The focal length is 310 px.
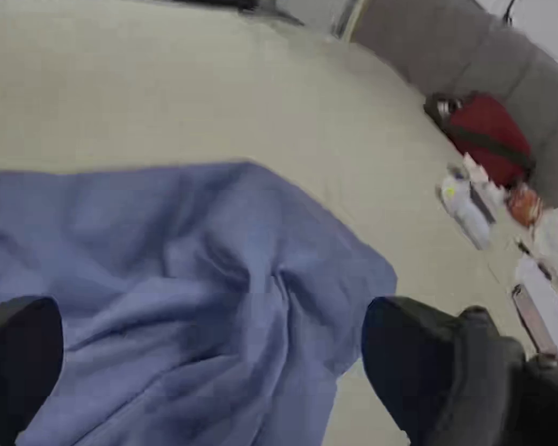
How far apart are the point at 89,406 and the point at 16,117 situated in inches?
12.15

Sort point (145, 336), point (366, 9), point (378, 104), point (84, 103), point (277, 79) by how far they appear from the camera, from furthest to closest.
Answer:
point (366, 9)
point (378, 104)
point (277, 79)
point (84, 103)
point (145, 336)

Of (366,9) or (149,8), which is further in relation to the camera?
(366,9)

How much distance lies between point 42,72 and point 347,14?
269.6cm

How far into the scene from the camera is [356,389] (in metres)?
0.238

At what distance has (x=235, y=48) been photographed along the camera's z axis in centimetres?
56.6

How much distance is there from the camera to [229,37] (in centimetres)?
60.3

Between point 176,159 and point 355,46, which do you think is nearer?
point 176,159

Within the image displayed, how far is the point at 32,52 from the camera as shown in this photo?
0.309 m

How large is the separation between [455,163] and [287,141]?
450 millimetres

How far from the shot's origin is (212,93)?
417 millimetres

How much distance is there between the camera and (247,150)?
0.364m

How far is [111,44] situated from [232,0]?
193.9 centimetres

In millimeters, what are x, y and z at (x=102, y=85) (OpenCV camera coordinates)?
(-234, -179, 330)

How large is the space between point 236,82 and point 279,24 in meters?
0.559

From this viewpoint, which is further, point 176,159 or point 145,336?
point 176,159

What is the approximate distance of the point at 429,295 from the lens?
34.1 cm

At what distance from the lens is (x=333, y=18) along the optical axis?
2303mm

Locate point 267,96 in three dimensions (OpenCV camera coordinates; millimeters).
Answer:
(-15, -206, 474)

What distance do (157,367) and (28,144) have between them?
25.6cm

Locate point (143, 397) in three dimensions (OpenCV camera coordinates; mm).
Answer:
(-75, 113, 160)

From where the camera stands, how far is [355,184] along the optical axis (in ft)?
1.352

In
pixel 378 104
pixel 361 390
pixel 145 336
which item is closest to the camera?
pixel 145 336
